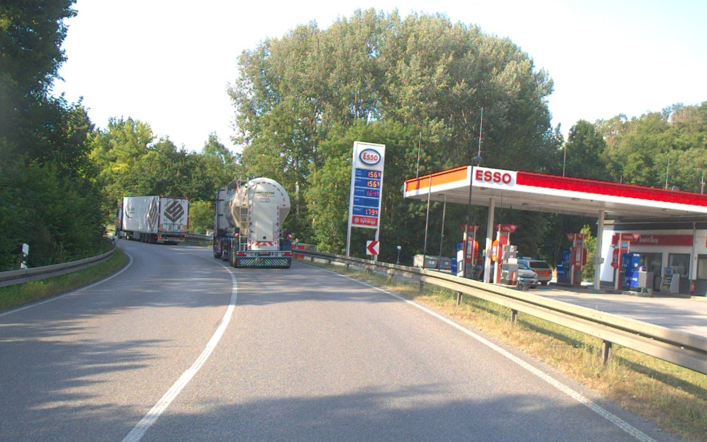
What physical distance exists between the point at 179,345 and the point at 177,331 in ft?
5.32

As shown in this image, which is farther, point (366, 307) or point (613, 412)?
point (366, 307)

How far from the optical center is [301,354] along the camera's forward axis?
33.1 feet

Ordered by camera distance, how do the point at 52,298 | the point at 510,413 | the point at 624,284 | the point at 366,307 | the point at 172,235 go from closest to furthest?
the point at 510,413 → the point at 366,307 → the point at 52,298 → the point at 624,284 → the point at 172,235

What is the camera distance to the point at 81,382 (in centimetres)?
806

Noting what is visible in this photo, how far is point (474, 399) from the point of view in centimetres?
743

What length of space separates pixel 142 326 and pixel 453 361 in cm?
578

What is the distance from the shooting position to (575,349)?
10448mm

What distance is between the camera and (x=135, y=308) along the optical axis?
16095 millimetres

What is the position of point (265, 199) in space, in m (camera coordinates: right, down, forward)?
(-3.77, -0.86, 33.28)

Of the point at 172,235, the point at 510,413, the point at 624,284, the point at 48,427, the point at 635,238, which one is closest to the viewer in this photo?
the point at 48,427

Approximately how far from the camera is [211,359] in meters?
9.46

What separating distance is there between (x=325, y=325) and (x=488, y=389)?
18.5ft

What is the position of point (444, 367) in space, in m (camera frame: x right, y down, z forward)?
(1.09, 1.68, 9.27)

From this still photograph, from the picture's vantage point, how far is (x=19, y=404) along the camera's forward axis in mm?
6962

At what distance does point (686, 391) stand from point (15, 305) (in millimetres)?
13150

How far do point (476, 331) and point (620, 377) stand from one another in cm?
435

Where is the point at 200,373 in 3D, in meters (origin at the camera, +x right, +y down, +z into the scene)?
(-1.73, 1.64, 8.73)

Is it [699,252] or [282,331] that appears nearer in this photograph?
[282,331]

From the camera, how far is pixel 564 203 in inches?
1740

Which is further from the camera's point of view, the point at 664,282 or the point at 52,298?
the point at 664,282

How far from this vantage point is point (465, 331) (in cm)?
1281

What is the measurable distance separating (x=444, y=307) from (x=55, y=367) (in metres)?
9.30
